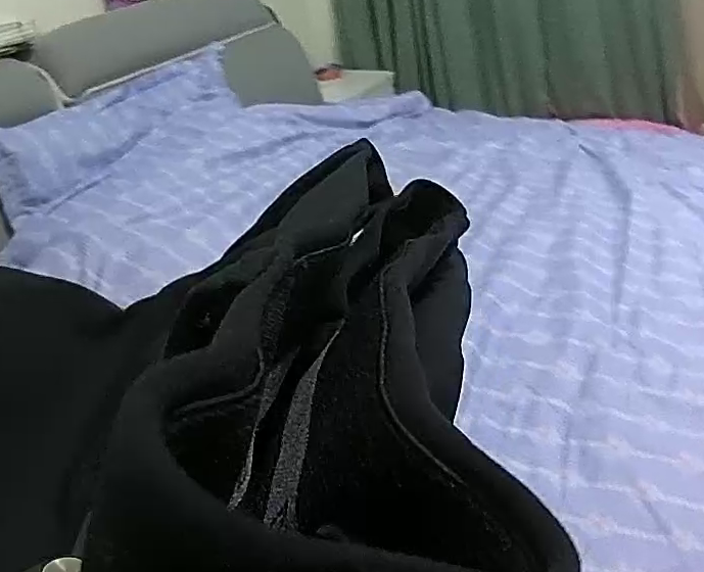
- the spot at pixel <25, 65> vs the spot at pixel <610, 386> nearer: the spot at pixel <610, 386>
- the spot at pixel <1, 43> camera range: 3.9 ft
- the spot at pixel <361, 31> observed depth: 7.9 ft
- true distance the spot at pixel <349, 72> to the spot at pixel <610, 386>: 6.6 ft
- the spot at pixel <349, 72> distance from viewpoint: 7.9 ft
- greater camera distance (the spot at pixel <205, 109>, the spot at pixel <246, 51>): the spot at pixel <246, 51>
